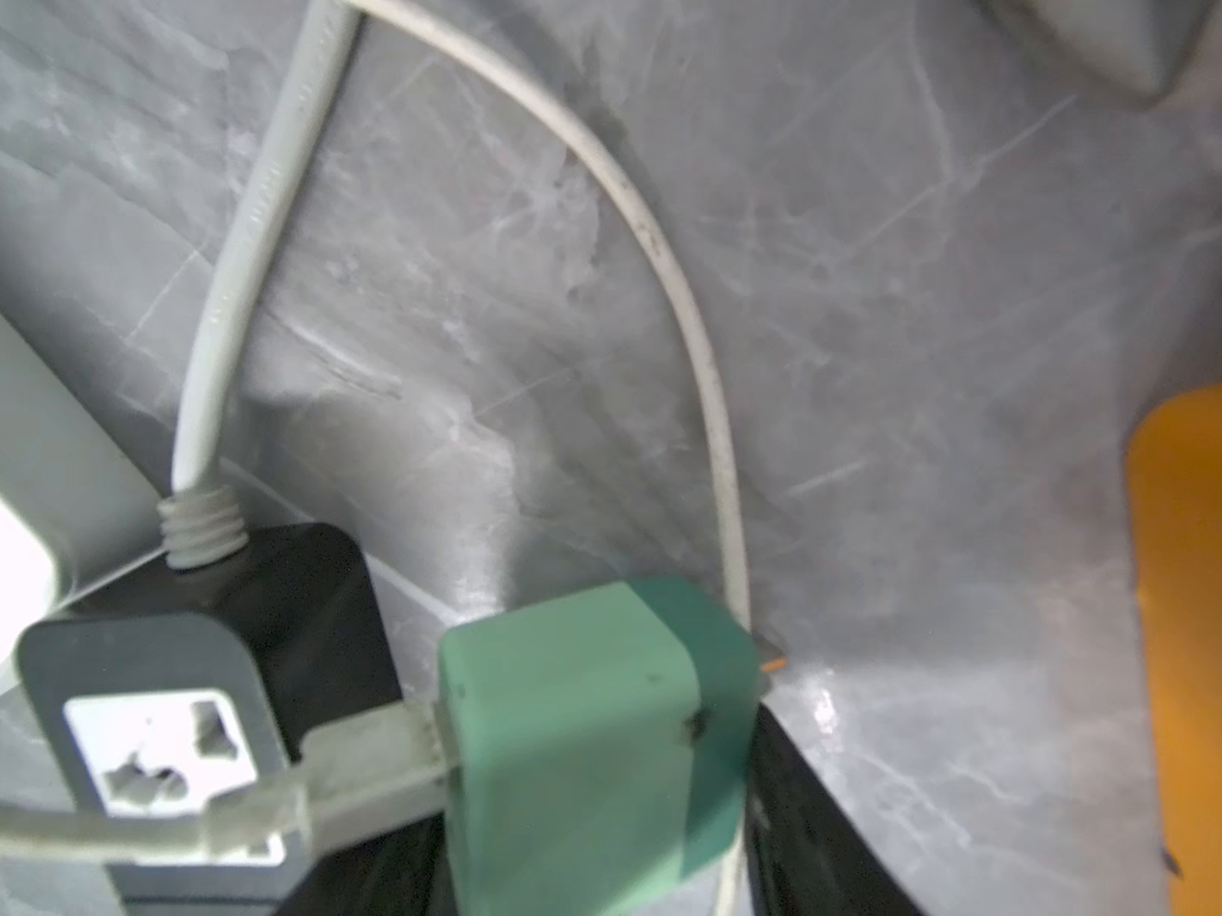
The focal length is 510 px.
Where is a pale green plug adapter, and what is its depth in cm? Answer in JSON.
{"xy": [600, 690], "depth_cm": 7.0}
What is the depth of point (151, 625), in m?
0.087
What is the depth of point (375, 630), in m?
0.112
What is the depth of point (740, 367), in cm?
9.1
